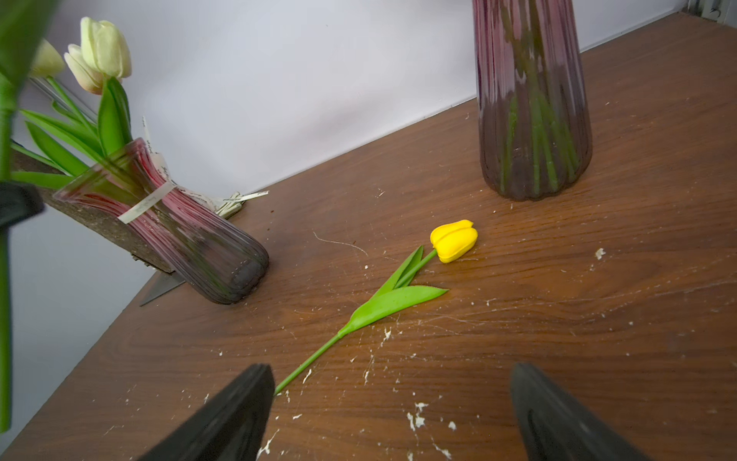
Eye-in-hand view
(1) In the image from the wrist camera, what shift lines the gripper up on the cream tulip located at [106, 53]? Use cm. A rough figure will do. Number only. Count left and down as positive.
Solution: [27, -12]
(2) Distance of the yellow tulip located at [454, 237] from the gripper fingertips? Use cm. A rough figure will do. Number only.
Solution: 18
(3) Along the approach direction, how far is the cream tulip located at [106, 53] past the fingertips? Use cm. A rough figure will do. Number only.
Solution: 23
